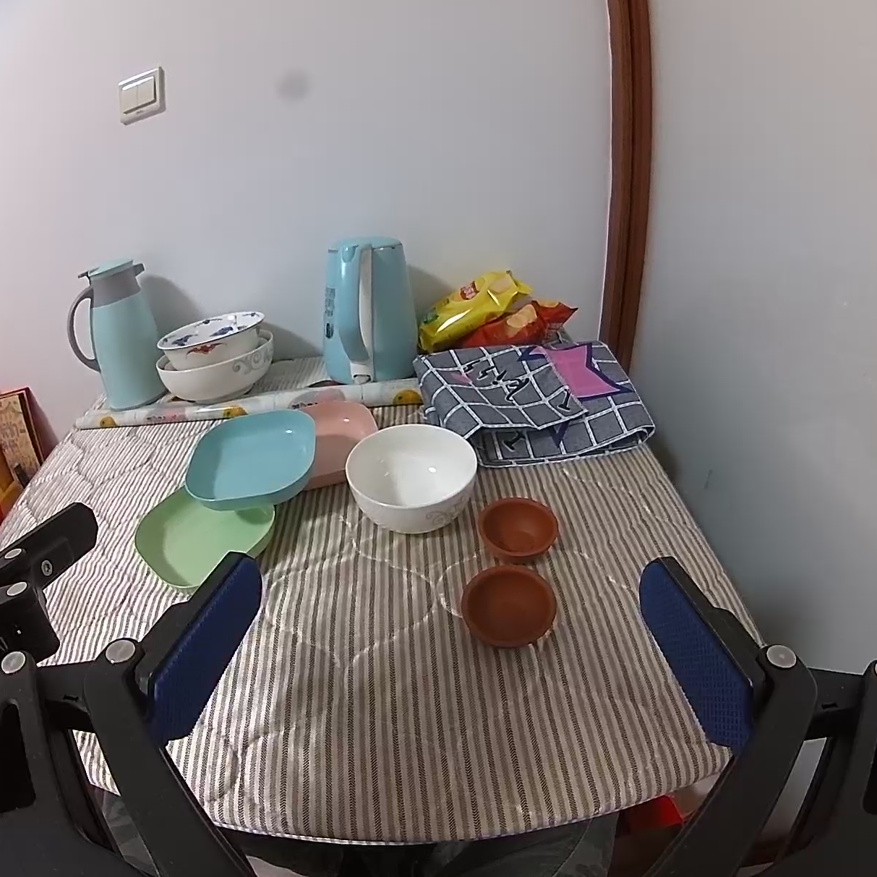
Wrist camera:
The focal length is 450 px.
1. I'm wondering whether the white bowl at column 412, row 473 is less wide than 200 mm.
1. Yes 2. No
1
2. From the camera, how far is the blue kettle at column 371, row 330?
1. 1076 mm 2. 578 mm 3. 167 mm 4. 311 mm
2
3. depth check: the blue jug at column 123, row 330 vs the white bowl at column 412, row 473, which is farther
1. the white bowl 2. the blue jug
2
